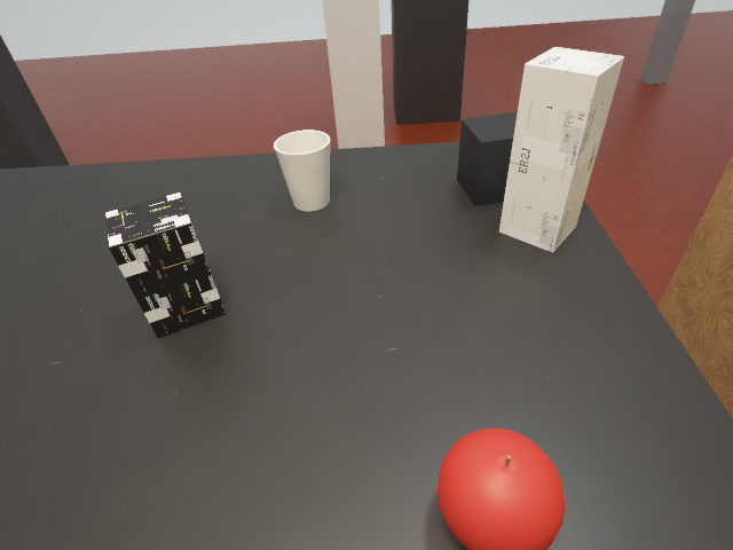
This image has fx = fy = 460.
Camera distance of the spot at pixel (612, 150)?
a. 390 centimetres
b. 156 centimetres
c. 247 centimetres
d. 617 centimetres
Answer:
c. 247 centimetres
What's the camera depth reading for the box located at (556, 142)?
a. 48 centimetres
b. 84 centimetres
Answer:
a. 48 centimetres
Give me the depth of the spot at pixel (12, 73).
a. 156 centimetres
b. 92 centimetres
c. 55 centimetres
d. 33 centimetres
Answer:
a. 156 centimetres
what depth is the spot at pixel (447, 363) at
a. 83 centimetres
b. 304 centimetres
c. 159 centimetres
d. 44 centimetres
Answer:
d. 44 centimetres
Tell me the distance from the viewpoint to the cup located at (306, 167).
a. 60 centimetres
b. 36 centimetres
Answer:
a. 60 centimetres
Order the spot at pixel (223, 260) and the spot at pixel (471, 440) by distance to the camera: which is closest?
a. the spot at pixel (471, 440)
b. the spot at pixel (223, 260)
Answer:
a. the spot at pixel (471, 440)
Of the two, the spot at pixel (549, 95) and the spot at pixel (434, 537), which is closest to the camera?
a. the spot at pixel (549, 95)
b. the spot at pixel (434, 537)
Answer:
b. the spot at pixel (434, 537)
